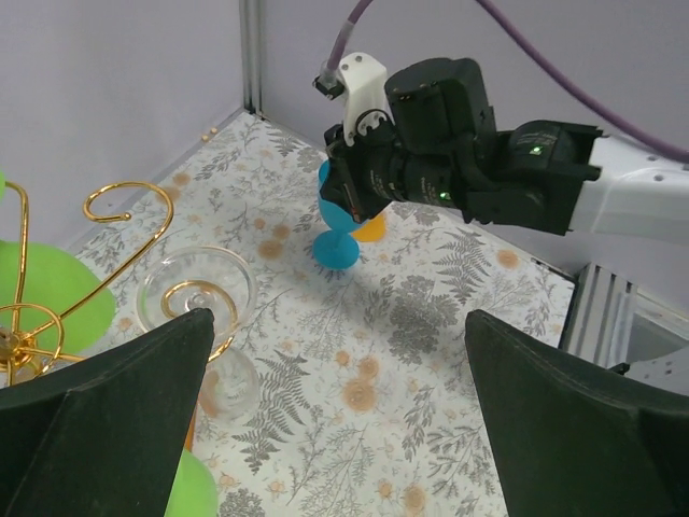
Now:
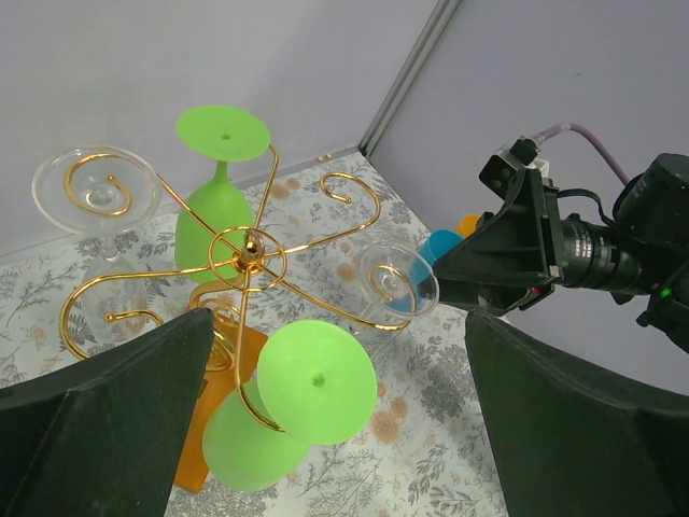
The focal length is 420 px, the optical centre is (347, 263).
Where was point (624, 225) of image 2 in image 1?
moved
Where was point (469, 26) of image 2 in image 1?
out of view
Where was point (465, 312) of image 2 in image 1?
[413, 236]
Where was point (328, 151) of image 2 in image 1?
[211, 125]
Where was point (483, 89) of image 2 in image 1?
out of view
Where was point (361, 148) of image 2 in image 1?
[247, 105]
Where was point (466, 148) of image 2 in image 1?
hidden
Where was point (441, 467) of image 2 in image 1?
[432, 410]
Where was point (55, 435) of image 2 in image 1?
on the gripper
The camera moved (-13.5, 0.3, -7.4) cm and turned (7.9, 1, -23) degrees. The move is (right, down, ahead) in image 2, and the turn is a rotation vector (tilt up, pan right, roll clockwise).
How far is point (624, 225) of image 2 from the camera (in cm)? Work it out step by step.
Same point in image 1: it moved, so can't triangulate
Depth by eye: about 33.3 cm
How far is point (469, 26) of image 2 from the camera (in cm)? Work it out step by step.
Same point in image 1: out of view, so can't triangulate
Depth by eye: about 72.9 cm
